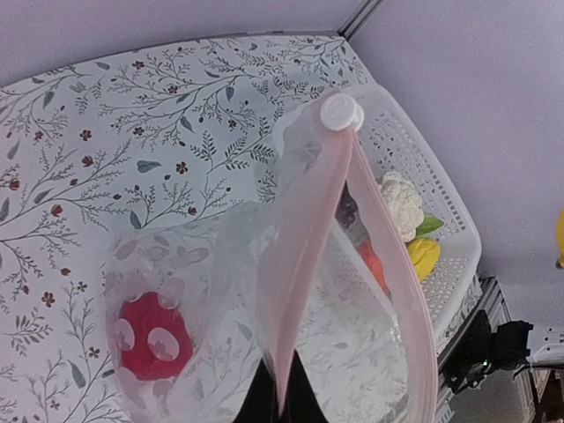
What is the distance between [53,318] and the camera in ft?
0.837

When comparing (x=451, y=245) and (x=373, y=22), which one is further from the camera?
(x=373, y=22)

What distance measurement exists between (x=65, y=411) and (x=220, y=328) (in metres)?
0.220

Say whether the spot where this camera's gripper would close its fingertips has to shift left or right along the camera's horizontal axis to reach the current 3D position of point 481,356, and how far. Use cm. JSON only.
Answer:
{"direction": "right", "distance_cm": 39.0}

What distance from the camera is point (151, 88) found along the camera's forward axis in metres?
0.396

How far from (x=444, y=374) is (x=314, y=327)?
313mm

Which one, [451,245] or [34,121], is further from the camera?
[451,245]

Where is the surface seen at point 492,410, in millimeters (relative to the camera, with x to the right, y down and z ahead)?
(510, 484, 479)

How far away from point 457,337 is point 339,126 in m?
0.588

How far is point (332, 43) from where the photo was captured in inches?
24.39

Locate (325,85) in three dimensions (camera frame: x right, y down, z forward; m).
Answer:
(0.091, -0.238, 0.550)

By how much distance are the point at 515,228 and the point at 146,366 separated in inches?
28.57

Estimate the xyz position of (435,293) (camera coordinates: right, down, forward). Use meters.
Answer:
(0.244, 0.133, 0.413)

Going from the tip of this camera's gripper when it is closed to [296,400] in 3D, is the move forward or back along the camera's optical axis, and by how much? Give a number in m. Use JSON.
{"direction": "back", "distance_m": 0.031}

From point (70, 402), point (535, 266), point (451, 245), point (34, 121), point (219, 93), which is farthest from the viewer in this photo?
point (535, 266)

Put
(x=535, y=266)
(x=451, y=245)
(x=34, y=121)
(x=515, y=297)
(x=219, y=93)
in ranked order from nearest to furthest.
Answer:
(x=34, y=121) → (x=219, y=93) → (x=451, y=245) → (x=535, y=266) → (x=515, y=297)

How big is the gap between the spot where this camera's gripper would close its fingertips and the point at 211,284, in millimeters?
268

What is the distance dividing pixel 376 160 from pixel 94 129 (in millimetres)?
450

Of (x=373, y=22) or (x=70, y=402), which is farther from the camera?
(x=373, y=22)

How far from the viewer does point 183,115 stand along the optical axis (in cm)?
40.4

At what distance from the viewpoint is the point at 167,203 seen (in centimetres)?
35.6

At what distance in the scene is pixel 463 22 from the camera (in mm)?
456

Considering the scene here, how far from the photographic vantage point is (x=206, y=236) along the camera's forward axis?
0.364m

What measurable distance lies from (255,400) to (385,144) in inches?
19.07

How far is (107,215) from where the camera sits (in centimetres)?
32.0

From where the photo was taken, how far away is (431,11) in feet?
1.641

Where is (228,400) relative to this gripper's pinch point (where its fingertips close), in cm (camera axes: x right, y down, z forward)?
(-6.1, 18.0, 21.4)
